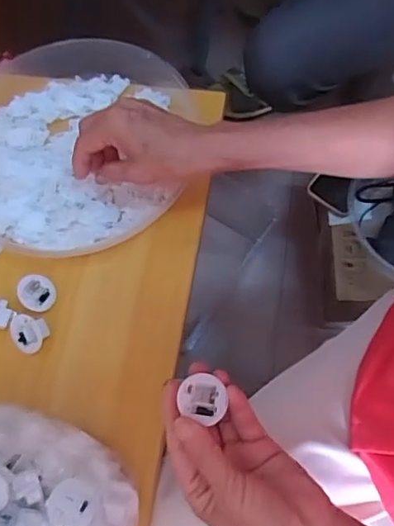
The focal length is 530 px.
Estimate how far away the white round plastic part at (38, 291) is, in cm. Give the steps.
Edges: (16, 293), (57, 293)
True span ≈ 3.4 cm
Apparent span = 57 − 16 = 41 px
Depth = focal length × true span / apparent span = 530 × 3.4 / 41 = 44.0 cm
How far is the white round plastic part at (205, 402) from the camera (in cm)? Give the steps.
Edges: (204, 372), (204, 426)
True span ≈ 3.5 cm
Apparent span = 426 − 372 = 54 px
Depth = focal length × true span / apparent span = 530 × 3.5 / 54 = 34.4 cm
